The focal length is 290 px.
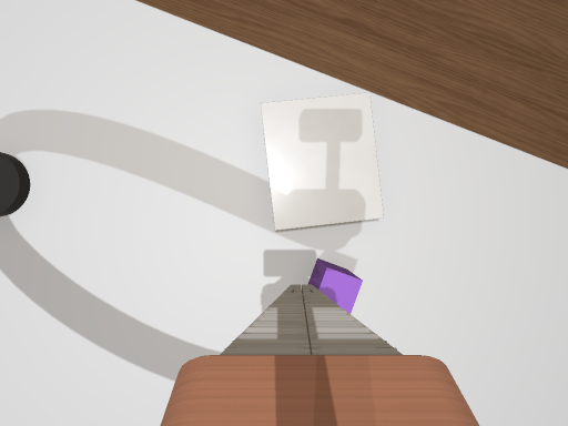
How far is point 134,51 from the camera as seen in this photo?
408 millimetres

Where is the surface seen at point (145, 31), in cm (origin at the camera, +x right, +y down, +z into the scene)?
(-19.6, -25.8, 40.9)

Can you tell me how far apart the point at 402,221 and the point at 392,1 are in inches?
49.29

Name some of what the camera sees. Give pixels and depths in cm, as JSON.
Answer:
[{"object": "block", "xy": [336, 283], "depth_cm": 34.4}, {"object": "box", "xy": [322, 161], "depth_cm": 38.8}]

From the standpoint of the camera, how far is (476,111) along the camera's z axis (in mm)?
1240

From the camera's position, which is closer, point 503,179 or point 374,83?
point 503,179

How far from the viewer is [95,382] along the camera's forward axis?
40.3 centimetres

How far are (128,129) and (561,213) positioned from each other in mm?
650

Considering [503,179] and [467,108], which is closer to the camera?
[503,179]

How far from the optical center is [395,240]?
42.2 cm

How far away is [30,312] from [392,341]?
51.3 cm

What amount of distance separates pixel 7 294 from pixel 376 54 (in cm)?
137.9

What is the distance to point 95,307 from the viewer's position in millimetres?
404

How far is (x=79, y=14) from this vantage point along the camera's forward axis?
15.97 inches

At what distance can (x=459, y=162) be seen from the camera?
16.80 inches

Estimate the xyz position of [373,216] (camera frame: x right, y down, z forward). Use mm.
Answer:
(121, 5, 391)

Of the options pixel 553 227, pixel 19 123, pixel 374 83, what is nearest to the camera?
pixel 19 123

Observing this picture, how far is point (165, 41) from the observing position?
0.41 m
